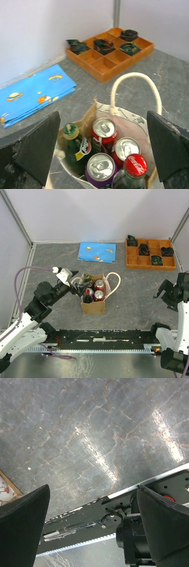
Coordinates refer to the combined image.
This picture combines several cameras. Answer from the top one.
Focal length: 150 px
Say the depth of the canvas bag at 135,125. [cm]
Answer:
~35.6 cm
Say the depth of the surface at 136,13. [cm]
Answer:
~81.0 cm
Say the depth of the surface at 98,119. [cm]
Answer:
~37.1 cm
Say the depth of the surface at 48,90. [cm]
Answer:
~60.5 cm
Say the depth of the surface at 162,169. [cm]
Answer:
~10.6 cm
